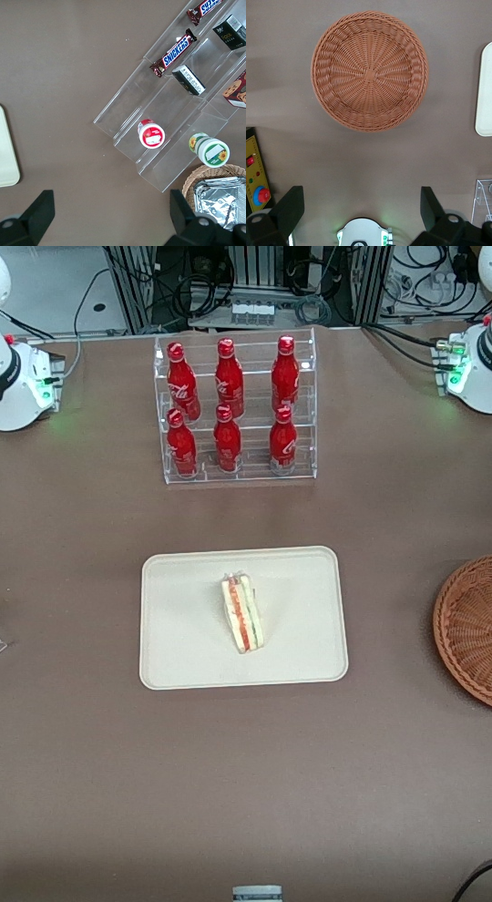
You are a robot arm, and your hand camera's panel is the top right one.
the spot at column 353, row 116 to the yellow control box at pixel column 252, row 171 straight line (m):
0.338
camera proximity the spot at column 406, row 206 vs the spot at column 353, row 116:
spot at column 353, row 116
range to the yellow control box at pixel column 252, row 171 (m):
0.591
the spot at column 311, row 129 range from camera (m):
0.613
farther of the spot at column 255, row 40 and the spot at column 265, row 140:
spot at column 265, row 140
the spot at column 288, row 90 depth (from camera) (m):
0.579
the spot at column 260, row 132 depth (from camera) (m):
0.626
